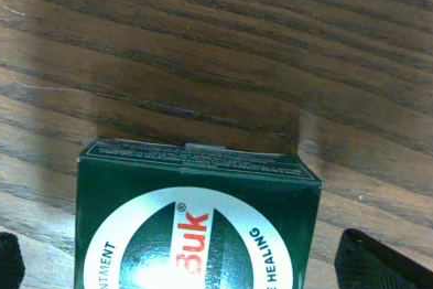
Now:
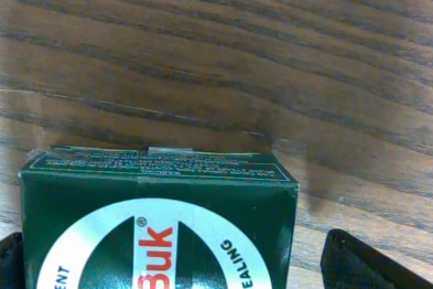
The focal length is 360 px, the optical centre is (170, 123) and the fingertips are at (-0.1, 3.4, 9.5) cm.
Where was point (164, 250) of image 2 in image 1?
[199, 233]
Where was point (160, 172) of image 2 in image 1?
[199, 165]
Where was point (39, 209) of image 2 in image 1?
[92, 190]
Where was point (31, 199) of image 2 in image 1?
[86, 182]
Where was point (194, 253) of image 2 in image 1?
[225, 237]
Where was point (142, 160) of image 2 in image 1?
[182, 154]
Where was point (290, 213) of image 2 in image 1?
[312, 209]
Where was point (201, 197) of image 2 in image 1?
[235, 189]
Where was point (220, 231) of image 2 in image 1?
[250, 219]
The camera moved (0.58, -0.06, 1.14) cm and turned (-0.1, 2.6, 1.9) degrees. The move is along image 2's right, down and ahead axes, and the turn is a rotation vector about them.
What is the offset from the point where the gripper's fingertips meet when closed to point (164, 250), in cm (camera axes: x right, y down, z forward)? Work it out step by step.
Same point in image 1: (199, 233)
Lens distortion: small
Corrected for the turn = (199, 233) rotated by (0.1, -2.6, -1.9) degrees = (186, 231)
Parallax in x = 186 - 164 = 22 px
Pixels from centre = 186 - 170 = 16 px
Depth = (focal length * move right - pixels from centre * move ahead) / parallax = (360 * 0.58 - 16 * 1.14) / 22 = (208.8 - 18.24) / 22 = 190.56 / 22 = 8.7 cm
Right of the camera = (x - centre x) * depth / focal length = (164 - 170) * 8.7 / 360 = -0.1 cm
Down from the camera = (y - centre y) * depth / focal length = (250 - 123) * 8.7 / 360 = 3.1 cm
From the fingertips = (right, down, depth) - fingertips = (-0.1, 3.1, 8.7) - (-0.1, 3.4, 9.5) = (0.0, -0.3, -0.8) cm
Would closing now pinch that exact spot? yes
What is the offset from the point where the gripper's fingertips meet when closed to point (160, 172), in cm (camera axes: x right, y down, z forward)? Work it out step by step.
Same point in image 1: (199, 165)
Lens distortion: small
Corrected for the turn = (199, 165) rotated by (0.1, -2.6, -1.9) degrees = (184, 164)
Parallax in x = 184 - 160 = 24 px
Pixels from centre = 184 - 170 = 14 px
Depth = (focal length * move right - pixels from centre * move ahead) / parallax = (360 * 0.58 - 14 * 1.14) / 24 = (208.8 - 15.96) / 24 = 192.84 / 24 = 8.0 cm
Right of the camera = (x - centre x) * depth / focal length = (160 - 170) * 8.0 / 360 = -0.2 cm
Down from the camera = (y - centre y) * depth / focal length = (172 - 123) * 8.0 / 360 = 1.1 cm
From the fingertips = (right, down, depth) - fingertips = (-0.2, 1.1, 8.0) - (-0.1, 3.4, 9.5) = (-0.1, -2.3, -1.5) cm
Would closing now pinch that exact spot? no
